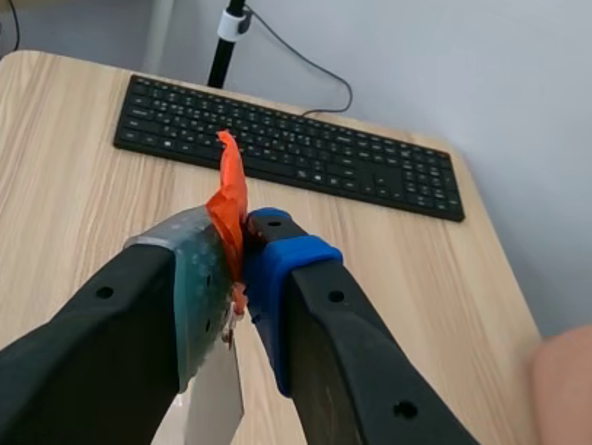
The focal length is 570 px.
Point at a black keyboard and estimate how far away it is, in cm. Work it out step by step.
Position in the image: (169, 120)
Opposite edges: (122, 110), (455, 184)
Span in the image = √((455 − 122)² + (184 − 110)²) = 341 px
True span ≈ 40.7 cm
Depth = focal length × true span ÷ span in the image = 570 × 40.7 ÷ 341 = 68.0 cm
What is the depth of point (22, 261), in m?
0.466
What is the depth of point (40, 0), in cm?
76.4
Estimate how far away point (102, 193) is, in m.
0.544
